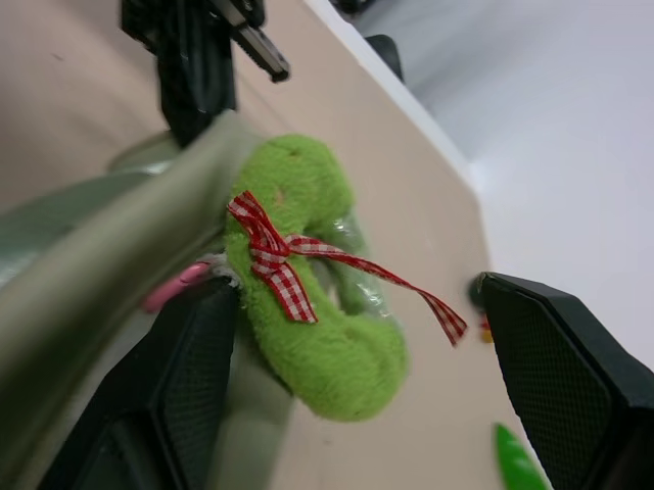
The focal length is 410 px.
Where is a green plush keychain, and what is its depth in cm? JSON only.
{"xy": [341, 359], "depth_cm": 10.3}
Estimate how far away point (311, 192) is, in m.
0.12
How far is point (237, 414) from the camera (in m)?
0.10
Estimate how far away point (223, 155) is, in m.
0.11
